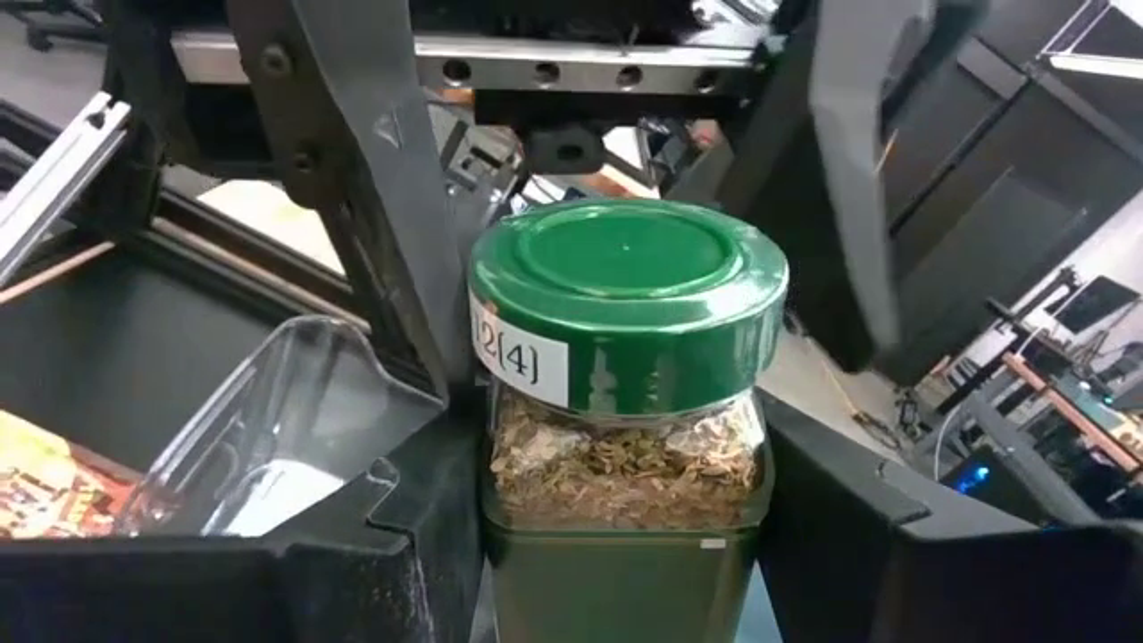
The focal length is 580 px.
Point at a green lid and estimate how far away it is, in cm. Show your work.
Location: (629, 288)
Opposite edges: (472, 307), (781, 307)
Apparent size = 781 - 472 = 309 px
Real size ≈ 3.9 cm
Distance from the camera = focal length × real size / apparent size = 580 × 3.9 / 309 = 7.3 cm
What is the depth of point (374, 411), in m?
0.361
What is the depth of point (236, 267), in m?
0.439
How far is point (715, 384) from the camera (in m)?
0.070
